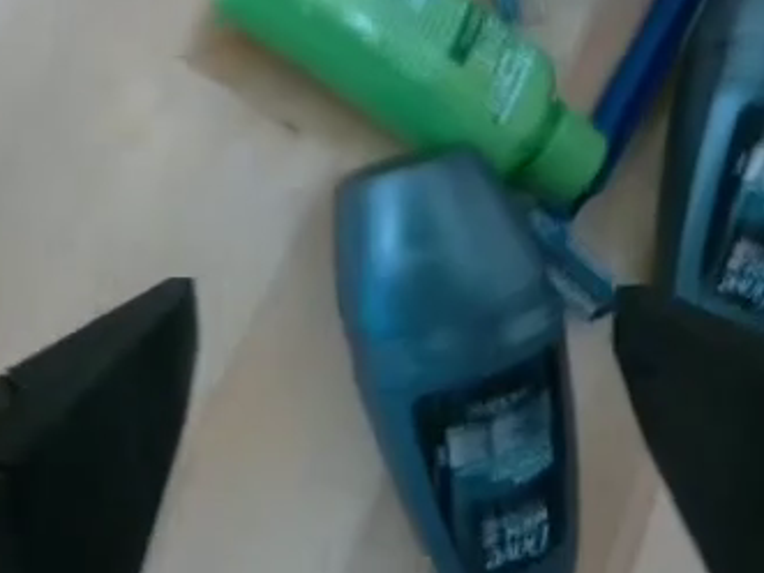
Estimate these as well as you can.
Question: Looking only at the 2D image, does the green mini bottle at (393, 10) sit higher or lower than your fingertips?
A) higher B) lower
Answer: A) higher

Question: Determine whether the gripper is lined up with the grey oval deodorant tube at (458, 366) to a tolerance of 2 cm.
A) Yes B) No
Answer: B) No

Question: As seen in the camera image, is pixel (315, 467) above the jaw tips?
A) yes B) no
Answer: B) no

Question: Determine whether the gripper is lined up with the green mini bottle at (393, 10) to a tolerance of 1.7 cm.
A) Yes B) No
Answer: B) No

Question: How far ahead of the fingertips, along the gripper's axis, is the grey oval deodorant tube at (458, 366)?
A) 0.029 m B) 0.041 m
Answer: A) 0.029 m

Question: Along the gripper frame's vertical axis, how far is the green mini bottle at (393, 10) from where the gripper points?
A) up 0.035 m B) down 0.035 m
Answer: A) up 0.035 m

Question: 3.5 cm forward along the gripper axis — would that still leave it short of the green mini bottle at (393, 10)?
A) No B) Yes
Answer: B) Yes

